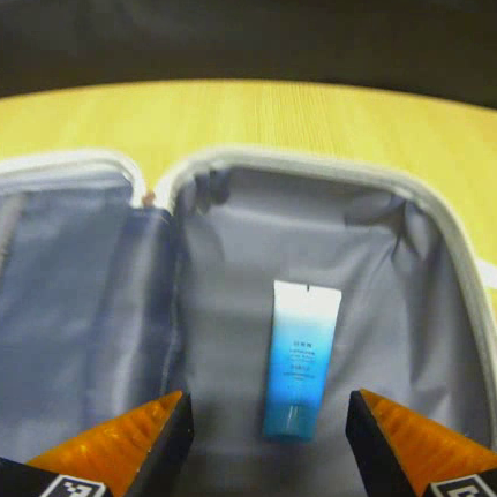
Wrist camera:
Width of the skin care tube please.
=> About 3.5 cm across.
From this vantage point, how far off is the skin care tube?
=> Depth: 23.4 cm.
